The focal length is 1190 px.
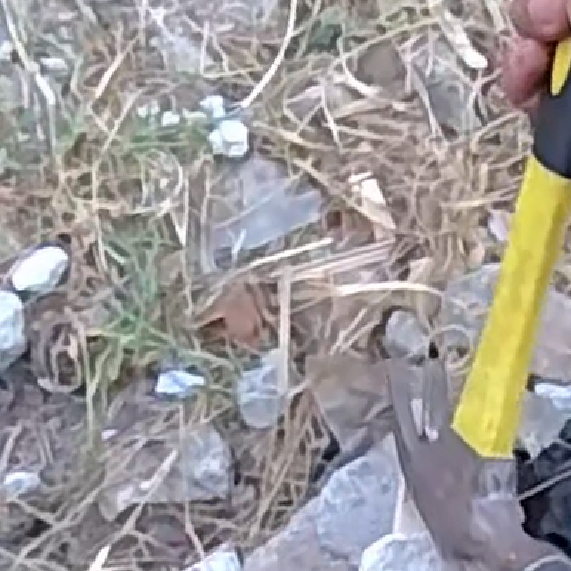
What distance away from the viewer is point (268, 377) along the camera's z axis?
17.39 inches

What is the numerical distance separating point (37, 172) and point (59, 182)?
10 millimetres

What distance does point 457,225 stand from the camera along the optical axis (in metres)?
0.450

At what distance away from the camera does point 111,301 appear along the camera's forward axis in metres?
0.449

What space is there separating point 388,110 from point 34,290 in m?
0.152

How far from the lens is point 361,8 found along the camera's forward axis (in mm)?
471

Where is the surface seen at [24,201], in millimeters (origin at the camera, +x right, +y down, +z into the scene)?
(-99, -32, 457)

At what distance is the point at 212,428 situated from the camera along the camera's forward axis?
17.54 inches

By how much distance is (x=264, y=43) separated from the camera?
1.574 ft

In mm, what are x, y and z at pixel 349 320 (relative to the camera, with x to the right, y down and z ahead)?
(24, 13, 442)

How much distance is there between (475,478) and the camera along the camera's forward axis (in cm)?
36.8

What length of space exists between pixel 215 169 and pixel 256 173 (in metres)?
0.016

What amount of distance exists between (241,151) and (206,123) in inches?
0.85

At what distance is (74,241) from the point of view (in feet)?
1.481

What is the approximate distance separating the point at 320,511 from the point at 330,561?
0.018 metres

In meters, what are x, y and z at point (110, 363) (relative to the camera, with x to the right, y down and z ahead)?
(-0.064, 0.028, 0.442)

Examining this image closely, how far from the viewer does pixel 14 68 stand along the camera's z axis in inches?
18.58

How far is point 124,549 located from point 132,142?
153 mm
